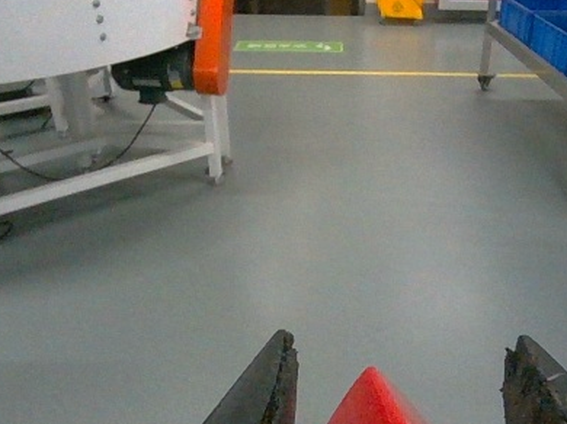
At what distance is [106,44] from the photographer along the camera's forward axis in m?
1.713

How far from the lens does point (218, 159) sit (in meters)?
2.352

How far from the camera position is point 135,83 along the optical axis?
2.079 metres

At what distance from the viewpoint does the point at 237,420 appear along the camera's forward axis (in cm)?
7.5

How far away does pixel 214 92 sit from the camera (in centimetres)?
203.0
